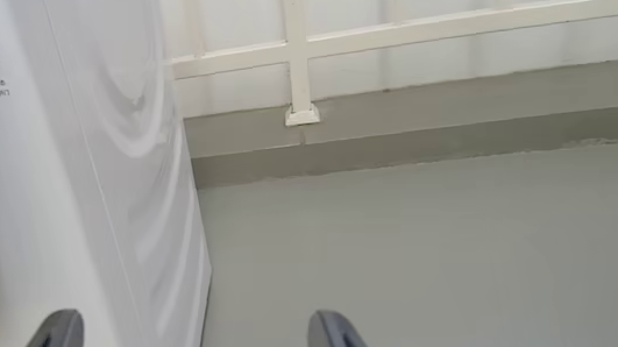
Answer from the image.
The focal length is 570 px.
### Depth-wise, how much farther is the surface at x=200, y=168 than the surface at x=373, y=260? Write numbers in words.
Twenty-nine centimetres.

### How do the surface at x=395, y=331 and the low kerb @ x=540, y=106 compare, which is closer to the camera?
The surface at x=395, y=331.

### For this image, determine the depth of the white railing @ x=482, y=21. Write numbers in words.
One hundred thirty-three centimetres.

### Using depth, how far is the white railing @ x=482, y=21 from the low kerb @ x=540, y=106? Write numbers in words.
Twenty-one centimetres.

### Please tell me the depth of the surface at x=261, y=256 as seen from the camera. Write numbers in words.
One hundred one centimetres.

